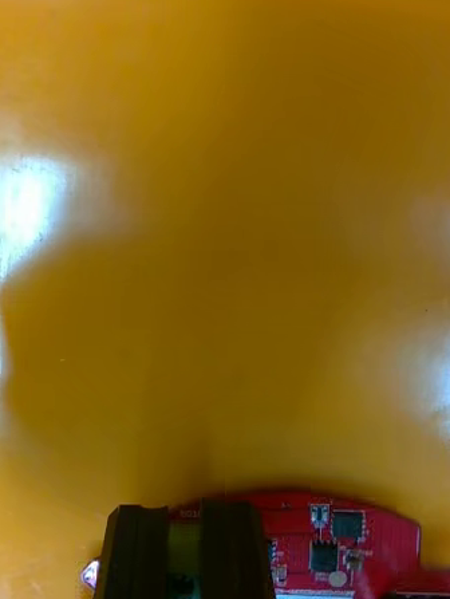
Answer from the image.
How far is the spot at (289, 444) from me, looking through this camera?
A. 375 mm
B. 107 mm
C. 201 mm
B. 107 mm

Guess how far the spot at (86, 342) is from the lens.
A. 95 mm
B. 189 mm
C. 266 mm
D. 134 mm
A. 95 mm

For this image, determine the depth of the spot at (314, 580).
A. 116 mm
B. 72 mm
A. 116 mm

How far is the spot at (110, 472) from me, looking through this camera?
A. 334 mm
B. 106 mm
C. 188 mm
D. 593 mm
B. 106 mm

